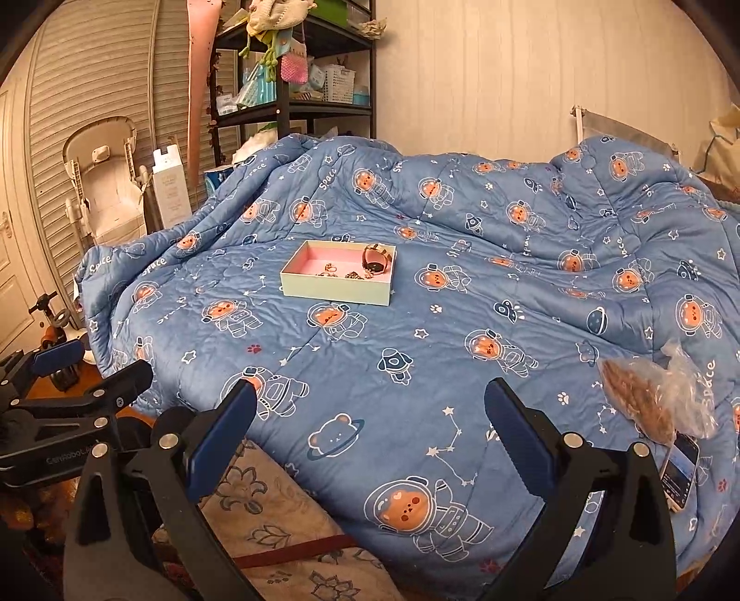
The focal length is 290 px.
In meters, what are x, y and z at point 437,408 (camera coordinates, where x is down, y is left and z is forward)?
(0.131, -0.080, 0.312)

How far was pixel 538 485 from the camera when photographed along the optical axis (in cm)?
6.0

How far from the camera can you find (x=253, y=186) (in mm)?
724

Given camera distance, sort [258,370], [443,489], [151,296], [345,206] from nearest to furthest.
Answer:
[443,489]
[258,370]
[151,296]
[345,206]

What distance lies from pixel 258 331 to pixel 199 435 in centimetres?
37.8

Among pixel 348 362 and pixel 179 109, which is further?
pixel 179 109

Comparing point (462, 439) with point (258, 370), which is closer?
point (462, 439)

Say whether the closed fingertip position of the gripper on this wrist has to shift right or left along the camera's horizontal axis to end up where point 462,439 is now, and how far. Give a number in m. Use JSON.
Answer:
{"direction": "right", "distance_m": 0.103}

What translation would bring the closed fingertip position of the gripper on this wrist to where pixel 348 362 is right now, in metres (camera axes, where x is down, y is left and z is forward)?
(0.050, 0.030, 0.248)

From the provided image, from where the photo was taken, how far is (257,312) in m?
0.47

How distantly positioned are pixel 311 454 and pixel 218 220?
0.66 meters

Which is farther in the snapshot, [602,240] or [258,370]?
[602,240]

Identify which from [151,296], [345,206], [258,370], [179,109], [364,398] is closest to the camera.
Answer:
[364,398]

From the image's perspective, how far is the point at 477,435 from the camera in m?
0.28

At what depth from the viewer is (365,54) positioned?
122.1cm

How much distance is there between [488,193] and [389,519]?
775mm

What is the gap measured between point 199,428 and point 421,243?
0.69m

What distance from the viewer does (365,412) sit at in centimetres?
30.9

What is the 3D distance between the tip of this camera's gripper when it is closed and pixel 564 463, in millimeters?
92

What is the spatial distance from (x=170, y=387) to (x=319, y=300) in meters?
0.31

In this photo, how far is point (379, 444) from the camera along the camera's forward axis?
0.27 meters

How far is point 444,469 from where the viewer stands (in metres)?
0.25

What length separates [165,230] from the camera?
614 mm

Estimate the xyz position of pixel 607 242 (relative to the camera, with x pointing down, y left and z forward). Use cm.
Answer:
(-12.9, -55.1, 47.7)

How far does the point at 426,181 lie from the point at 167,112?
1759mm

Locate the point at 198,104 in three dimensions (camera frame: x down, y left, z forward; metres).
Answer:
(-0.797, 0.702, 0.804)

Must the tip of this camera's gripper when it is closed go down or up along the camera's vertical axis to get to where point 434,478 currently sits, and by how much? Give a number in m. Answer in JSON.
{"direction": "down", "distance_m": 0.144}
